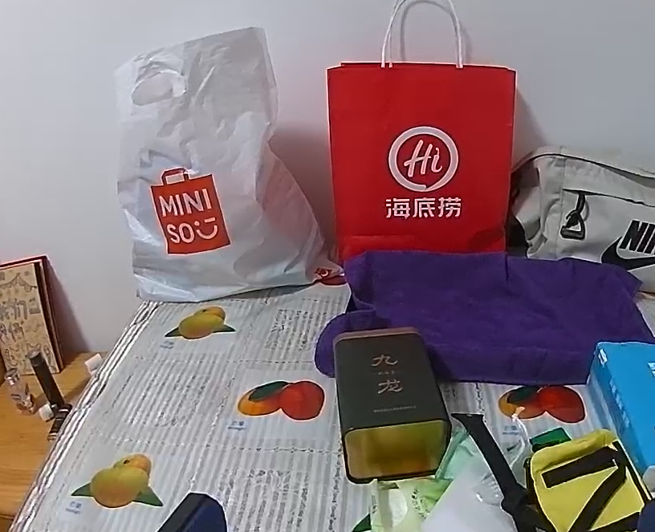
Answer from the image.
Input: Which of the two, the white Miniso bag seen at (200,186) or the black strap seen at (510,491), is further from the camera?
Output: Out of the white Miniso bag seen at (200,186) and the black strap seen at (510,491), the one further from the camera is the white Miniso bag.
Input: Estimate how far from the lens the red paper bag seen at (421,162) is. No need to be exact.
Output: Looking through the camera, the red paper bag seen at (421,162) is about 0.60 meters away.
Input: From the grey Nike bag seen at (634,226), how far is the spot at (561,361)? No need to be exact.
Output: Measured point to point, the grey Nike bag seen at (634,226) and the spot at (561,361) are 0.27 meters apart.
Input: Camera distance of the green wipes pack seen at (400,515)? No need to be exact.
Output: Judging by eye, the green wipes pack seen at (400,515) is 0.30 meters from the camera.
